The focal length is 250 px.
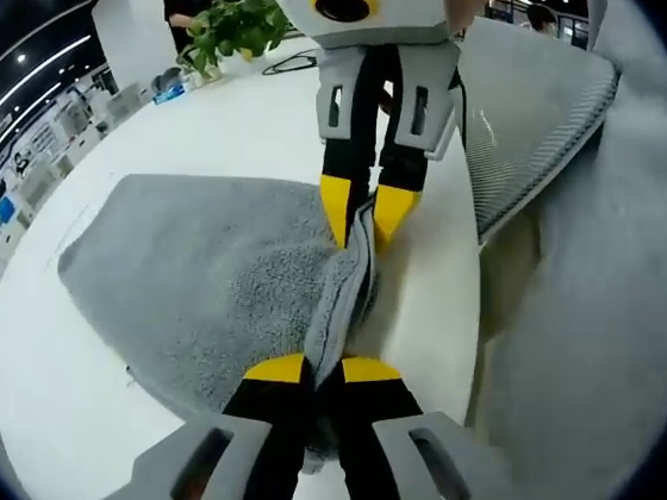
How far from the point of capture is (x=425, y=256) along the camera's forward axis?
159 millimetres

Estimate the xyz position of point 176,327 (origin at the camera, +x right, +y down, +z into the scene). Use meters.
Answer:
(-0.099, 0.050, 0.132)

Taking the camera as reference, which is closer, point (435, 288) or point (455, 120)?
point (455, 120)

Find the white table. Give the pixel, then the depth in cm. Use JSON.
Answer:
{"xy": [234, 131], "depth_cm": 31.6}

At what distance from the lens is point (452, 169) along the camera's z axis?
211 mm

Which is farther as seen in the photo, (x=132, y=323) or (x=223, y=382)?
(x=132, y=323)

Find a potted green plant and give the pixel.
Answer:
[240,29]

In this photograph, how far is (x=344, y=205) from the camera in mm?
152

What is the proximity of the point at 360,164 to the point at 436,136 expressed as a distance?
0.166 feet

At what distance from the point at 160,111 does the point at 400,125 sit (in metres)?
0.833

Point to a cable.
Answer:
[288,66]

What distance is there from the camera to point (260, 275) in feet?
0.489

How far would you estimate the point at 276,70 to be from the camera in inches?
21.63

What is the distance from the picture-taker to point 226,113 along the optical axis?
1.245 feet

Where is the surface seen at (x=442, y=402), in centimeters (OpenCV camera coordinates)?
(5.6, 7.9, 10.3)

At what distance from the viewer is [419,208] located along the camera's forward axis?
0.608 ft

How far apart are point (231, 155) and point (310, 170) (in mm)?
116

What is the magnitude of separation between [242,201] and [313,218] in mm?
66

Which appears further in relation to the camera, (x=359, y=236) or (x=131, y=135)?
(x=131, y=135)

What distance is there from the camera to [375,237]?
0.146m

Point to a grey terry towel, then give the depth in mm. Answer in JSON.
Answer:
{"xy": [204, 273], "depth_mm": 158}
